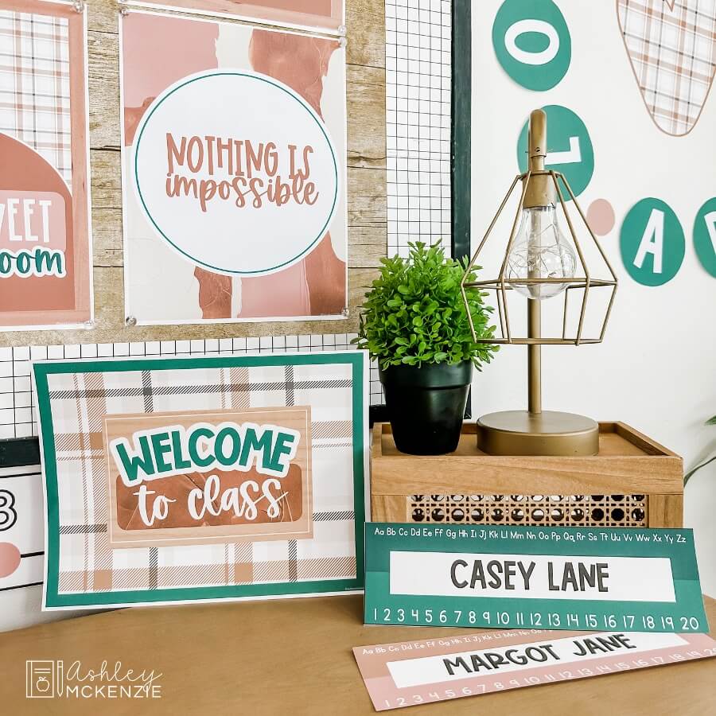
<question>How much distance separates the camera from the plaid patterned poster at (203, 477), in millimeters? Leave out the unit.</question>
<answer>892</answer>
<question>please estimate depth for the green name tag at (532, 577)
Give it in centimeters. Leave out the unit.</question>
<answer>82.7</answer>
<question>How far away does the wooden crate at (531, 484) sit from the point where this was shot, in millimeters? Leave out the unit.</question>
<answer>854</answer>
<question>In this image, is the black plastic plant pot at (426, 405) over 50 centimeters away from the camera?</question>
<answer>yes</answer>
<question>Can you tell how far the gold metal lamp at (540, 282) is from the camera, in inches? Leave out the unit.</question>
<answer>33.2</answer>
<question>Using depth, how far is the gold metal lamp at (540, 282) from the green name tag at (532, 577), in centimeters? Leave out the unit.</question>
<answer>23.7</answer>
